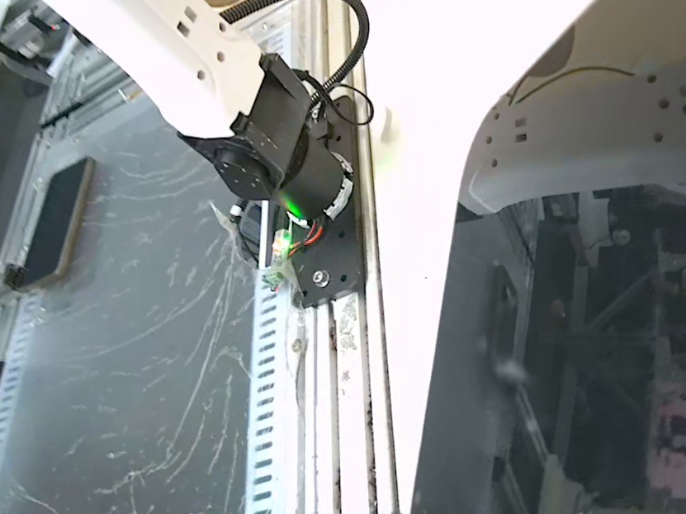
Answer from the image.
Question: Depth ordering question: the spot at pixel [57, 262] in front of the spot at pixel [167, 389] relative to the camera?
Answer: Nope

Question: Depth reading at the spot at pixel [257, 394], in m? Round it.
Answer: Its depth is about 0.49 metres.

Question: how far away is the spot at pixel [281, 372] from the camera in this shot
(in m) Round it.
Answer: 0.48 metres from the camera.

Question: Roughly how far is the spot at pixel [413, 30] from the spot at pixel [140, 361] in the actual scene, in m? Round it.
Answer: Somewhere around 0.41 metres.

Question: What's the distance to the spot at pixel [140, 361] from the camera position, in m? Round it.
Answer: Close to 0.60 metres.

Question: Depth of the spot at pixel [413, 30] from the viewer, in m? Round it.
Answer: 0.55 metres, roughly.

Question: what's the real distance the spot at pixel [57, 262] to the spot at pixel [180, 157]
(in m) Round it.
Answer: It comes to 0.19 metres.

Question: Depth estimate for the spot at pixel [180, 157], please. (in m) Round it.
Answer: About 0.71 metres.

